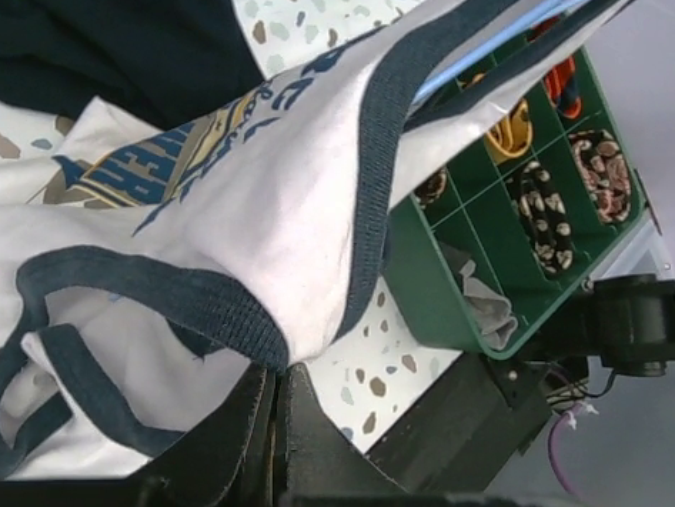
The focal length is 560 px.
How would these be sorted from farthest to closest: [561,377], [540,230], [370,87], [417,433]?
[561,377]
[540,230]
[417,433]
[370,87]

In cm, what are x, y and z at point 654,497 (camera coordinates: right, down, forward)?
(37.6, 29.0, 66.3)

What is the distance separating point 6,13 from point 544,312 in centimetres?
44.0

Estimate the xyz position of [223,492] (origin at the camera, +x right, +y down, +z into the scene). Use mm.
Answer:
(-13, 26, 60)

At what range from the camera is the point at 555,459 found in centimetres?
57.4

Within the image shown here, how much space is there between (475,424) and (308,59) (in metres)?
0.362

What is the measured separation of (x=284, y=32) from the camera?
0.468 metres

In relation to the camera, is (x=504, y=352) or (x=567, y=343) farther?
(x=567, y=343)

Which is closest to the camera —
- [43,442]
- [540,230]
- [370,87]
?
[370,87]

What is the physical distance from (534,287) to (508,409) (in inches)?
4.96

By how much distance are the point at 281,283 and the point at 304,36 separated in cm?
40.1

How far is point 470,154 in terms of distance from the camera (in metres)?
0.499

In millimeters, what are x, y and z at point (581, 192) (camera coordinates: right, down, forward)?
(244, -61, 570)

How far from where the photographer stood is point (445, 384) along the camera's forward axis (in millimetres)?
510

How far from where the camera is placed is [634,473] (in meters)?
0.650

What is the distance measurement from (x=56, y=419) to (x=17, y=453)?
2.8 centimetres

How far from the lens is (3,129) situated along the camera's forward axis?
332 mm

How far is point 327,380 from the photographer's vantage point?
17.35 inches

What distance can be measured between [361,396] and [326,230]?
1.136 feet

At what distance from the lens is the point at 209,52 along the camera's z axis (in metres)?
0.359

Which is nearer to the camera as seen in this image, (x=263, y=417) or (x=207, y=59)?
(x=263, y=417)

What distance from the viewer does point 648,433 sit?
0.681m

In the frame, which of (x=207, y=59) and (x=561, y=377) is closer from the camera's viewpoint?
(x=207, y=59)
